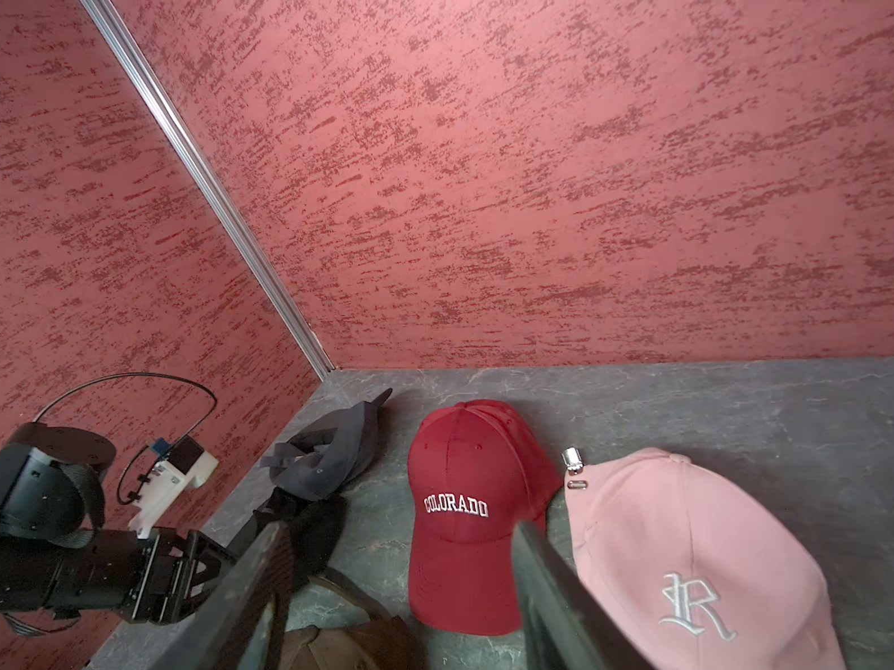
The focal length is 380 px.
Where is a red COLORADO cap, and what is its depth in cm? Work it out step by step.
Position in the image: (486, 481)
Endpoints: (415, 517), (545, 517)
Size in the image = 545 - 415 = 130 px
Physical size ~ 15.1 cm
Distance = focal length * physical size / size in the image = 380 * 15.1 / 130 = 44.1 cm
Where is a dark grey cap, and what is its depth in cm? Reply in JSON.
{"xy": [329, 451], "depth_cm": 55.3}
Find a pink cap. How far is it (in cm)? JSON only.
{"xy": [700, 574], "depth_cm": 29.6}
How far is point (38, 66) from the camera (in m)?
0.628
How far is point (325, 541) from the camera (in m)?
0.535
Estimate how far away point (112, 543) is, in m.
0.326
